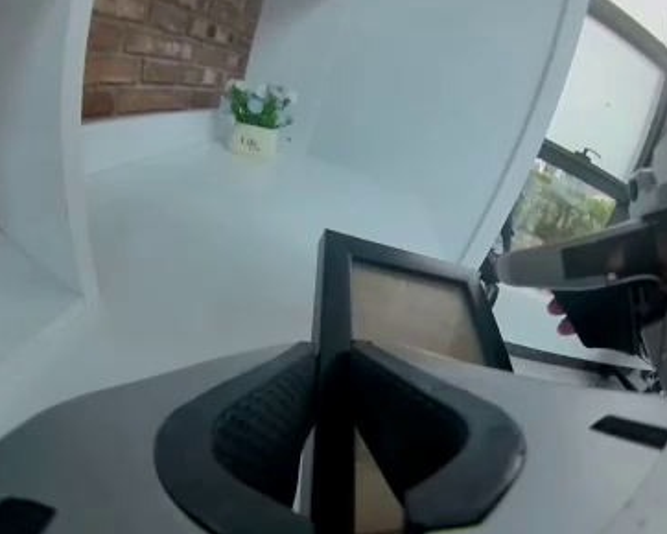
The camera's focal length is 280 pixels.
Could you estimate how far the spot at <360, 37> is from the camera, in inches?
Approximately 25.3 inches
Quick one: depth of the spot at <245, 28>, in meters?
Approximately 0.630 meters
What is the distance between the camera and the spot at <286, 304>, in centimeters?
Approximately 27.7 centimeters
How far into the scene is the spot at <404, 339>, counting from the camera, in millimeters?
Approximately 141 millimeters
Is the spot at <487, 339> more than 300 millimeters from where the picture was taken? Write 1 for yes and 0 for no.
0
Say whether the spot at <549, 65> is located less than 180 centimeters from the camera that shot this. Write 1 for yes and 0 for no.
1
